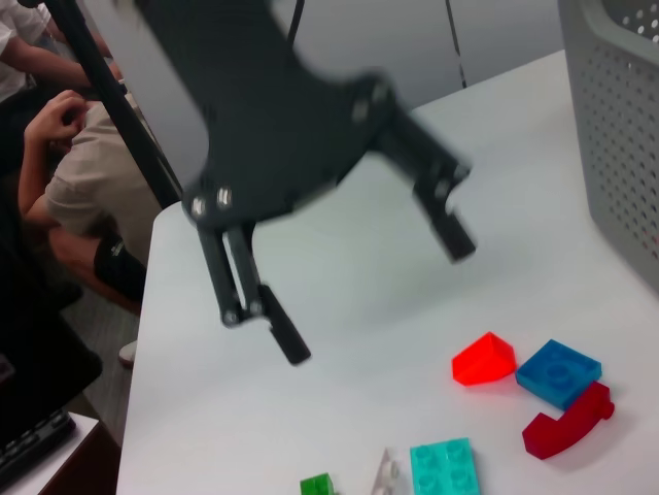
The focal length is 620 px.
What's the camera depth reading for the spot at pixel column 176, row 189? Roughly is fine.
approximately 112 cm
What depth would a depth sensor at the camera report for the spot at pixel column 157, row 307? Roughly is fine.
approximately 55 cm
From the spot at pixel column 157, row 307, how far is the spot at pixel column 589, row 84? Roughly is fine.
approximately 38 cm
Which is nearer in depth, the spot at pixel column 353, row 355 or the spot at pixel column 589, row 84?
the spot at pixel column 589, row 84
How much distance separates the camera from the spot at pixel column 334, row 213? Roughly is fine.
approximately 58 cm
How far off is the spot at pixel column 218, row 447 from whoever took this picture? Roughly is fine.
approximately 39 cm
